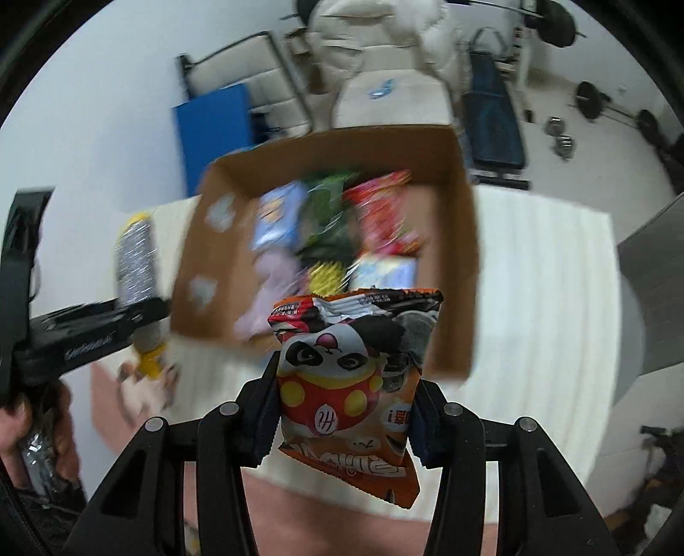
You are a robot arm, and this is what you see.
### For the log: distance between point (402, 84) and point (196, 335)? Answer in m. Format: JSON
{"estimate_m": 1.028}

### For this image, determine the depth of the panda snack bag. Answer in m. Format: JSON
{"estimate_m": 0.087}

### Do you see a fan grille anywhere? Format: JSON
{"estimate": false}

### Report the depth value at point (489, 107). Answer in m. Format: JSON
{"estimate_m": 0.888}

